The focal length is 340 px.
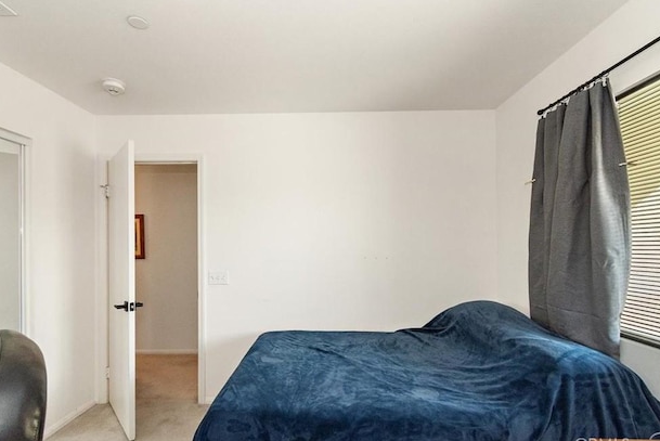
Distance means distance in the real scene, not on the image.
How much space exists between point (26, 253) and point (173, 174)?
2147mm

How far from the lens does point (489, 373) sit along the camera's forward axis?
1758 mm

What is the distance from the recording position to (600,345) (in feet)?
5.27

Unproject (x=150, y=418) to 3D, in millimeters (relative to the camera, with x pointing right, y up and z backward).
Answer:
(-1412, -1557, -2612)

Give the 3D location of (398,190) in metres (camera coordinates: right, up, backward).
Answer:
(0.59, 0.26, -2.92)

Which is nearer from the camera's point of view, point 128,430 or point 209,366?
point 128,430

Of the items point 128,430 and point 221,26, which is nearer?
point 221,26

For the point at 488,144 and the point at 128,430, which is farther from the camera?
the point at 488,144

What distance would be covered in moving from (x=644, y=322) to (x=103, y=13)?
115 inches

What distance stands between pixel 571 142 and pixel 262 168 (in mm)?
2183

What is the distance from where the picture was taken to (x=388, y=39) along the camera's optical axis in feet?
6.14

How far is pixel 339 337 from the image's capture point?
253 cm

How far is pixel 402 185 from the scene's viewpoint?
2.92 metres

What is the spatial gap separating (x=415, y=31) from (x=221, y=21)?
1.01m

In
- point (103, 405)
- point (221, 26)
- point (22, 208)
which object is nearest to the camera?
point (221, 26)

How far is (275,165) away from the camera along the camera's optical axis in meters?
2.94

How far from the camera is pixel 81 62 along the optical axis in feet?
6.79

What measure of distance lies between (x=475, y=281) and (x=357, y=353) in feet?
4.31

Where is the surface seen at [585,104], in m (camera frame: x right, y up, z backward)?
(1.30, 0.59, -1.74)

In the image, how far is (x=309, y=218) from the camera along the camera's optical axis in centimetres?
292

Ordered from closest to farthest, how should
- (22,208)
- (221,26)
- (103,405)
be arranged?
1. (221,26)
2. (22,208)
3. (103,405)

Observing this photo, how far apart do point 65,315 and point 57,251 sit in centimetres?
50

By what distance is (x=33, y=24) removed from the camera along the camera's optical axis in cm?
169
